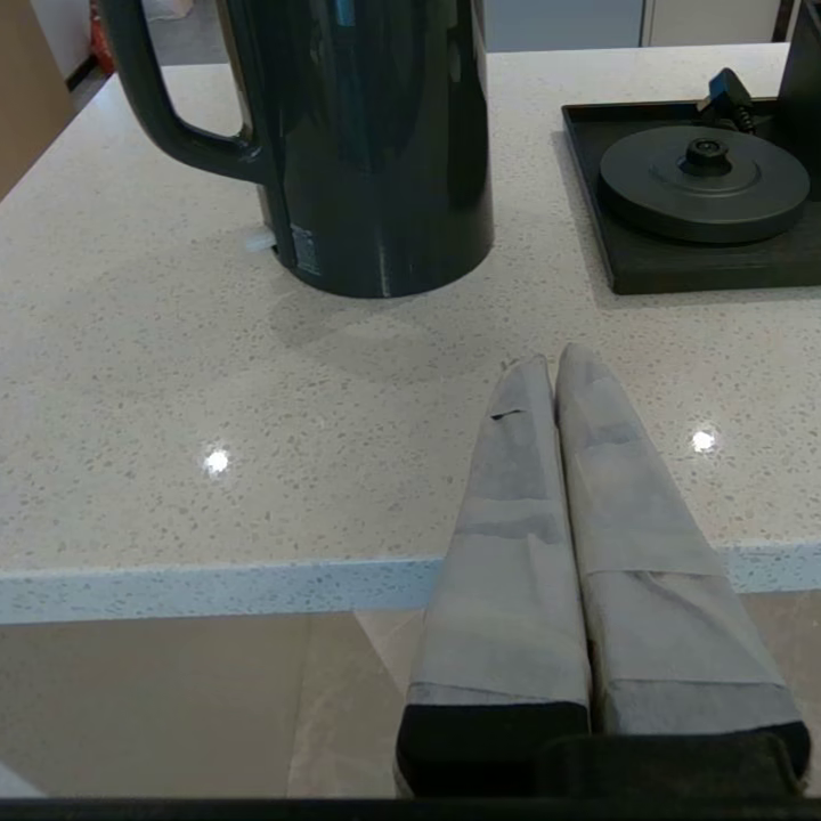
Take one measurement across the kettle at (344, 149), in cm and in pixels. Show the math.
Physical size ~ 17.0 cm
Edges: (160, 149), (489, 149)
Apparent size = 489 - 160 = 329 px
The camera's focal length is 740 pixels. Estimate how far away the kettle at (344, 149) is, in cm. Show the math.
Distance from the camera = focal length * physical size / apparent size = 740 * 17.0 / 329 = 38.2 cm
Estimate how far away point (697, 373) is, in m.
0.391
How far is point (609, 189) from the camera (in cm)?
48.7
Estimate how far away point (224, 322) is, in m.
0.429
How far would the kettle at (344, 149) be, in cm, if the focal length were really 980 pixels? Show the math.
Distance from the camera = focal length * physical size / apparent size = 980 * 17.0 / 329 = 50.6 cm
